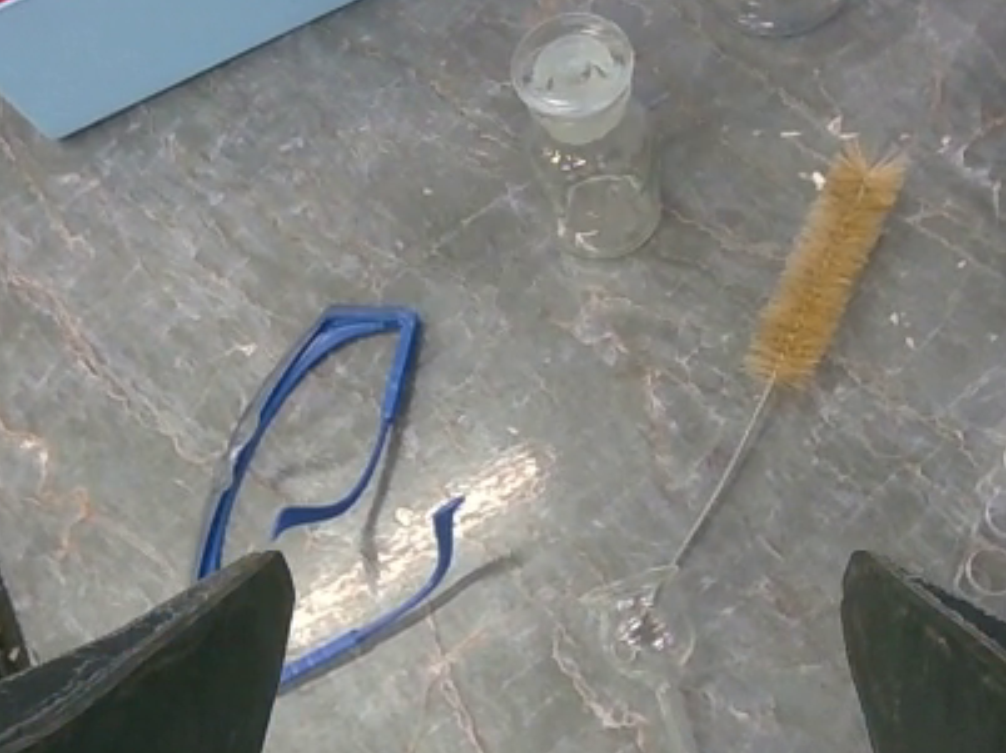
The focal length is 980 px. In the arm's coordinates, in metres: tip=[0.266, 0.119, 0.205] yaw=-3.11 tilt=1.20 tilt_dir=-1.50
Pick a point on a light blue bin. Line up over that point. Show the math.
Light blue bin: pixel (138, 21)
Where the gripper would land: (633, 699)
Gap right in the image ~ -0.192 m
Gap up in the image ~ 0.267 m
Image right, in the arm's axes = (cos(yaw), sin(yaw)) = (cos(-3.11), sin(-3.11)) = (-1.000, -0.032)
Image up, in the arm's axes = (-sin(yaw), cos(yaw)) = (0.032, -1.000)
Move = gap right * image right + gap up * image up = -0.192 * (-1.000, -0.032) + 0.267 * (0.032, -1.000) = (0.201, -0.261) m
New position = tip + move = (0.266, 0.119) + (0.201, -0.261) = (0.467, -0.142) m
Distance to move = sqrt(0.201**2 + (-0.261)**2) = 0.329 m
Lined up before moving (within 0.02 m)? 0.329 >= 0.02, so no
